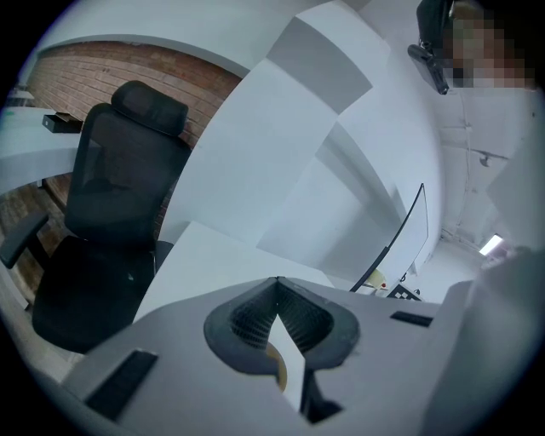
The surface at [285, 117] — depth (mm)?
Roughly 427 millimeters.

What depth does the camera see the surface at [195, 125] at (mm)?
Roughly 503 millimeters.

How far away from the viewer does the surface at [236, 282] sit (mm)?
Roughly 330 millimeters.

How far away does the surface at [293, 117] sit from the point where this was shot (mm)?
Roughly 433 millimeters.

